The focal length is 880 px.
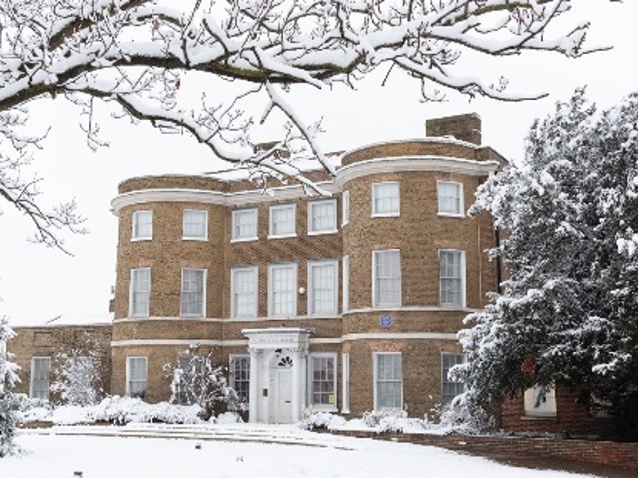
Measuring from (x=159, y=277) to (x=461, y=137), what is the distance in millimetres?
11989

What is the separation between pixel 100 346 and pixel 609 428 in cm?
2129

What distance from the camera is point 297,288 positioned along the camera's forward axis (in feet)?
104

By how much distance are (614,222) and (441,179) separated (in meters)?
10.2

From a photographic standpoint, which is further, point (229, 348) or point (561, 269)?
point (229, 348)

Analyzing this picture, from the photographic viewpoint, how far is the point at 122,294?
1290 inches

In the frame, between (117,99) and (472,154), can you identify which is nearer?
(117,99)

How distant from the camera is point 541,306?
1935cm

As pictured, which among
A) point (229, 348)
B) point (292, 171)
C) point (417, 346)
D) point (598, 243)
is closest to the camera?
point (292, 171)

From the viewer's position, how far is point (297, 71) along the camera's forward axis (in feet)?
21.9

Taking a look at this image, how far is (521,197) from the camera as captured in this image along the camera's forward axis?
64.7 feet

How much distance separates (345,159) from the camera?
29.9m

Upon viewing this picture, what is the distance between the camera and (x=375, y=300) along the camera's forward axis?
28.2m

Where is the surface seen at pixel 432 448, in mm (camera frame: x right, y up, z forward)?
(2726, -5030, 21435)

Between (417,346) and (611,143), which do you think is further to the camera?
(417,346)

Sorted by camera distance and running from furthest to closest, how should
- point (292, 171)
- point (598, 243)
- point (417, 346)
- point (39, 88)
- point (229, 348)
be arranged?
point (229, 348) → point (417, 346) → point (598, 243) → point (292, 171) → point (39, 88)

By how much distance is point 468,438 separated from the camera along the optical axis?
848 inches

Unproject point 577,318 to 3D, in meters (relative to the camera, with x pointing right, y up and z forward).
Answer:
(5.59, -1.73, 19.54)

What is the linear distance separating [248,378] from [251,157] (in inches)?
984

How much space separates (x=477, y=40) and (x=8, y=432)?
14695 millimetres

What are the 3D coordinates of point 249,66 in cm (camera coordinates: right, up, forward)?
(-55, 138, 703)

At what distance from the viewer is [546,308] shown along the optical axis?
63.7 feet

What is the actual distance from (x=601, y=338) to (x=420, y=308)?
9.35 m
